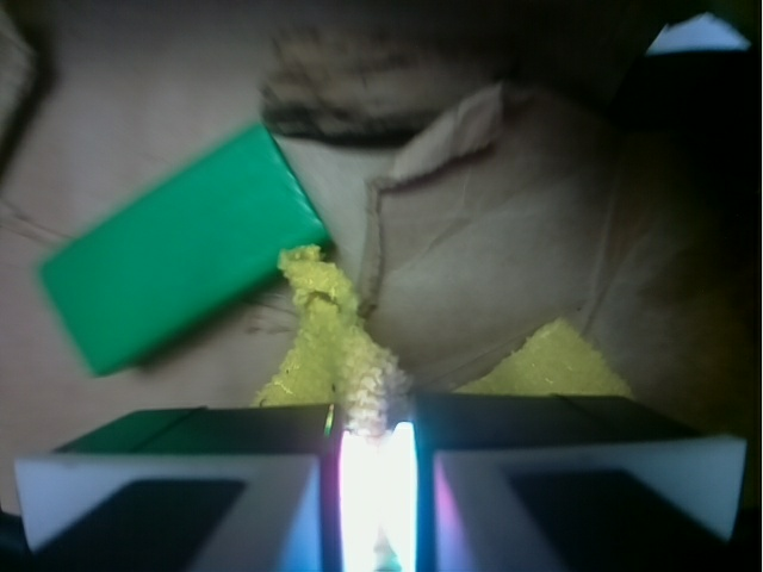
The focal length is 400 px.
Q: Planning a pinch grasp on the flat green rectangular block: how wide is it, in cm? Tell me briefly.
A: Approximately 2.9 centimeters.
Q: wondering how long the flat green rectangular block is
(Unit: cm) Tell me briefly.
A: Around 5.9 centimeters long.
